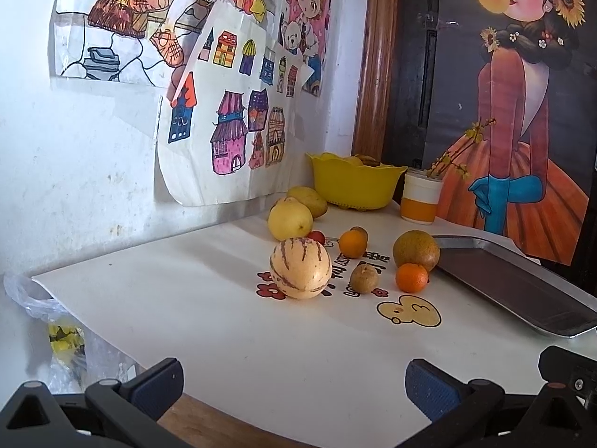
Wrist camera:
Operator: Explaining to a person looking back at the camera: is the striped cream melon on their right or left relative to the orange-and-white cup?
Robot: right
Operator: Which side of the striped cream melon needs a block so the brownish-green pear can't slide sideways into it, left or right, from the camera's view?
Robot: right
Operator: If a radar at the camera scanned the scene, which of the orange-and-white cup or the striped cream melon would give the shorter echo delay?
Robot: the striped cream melon
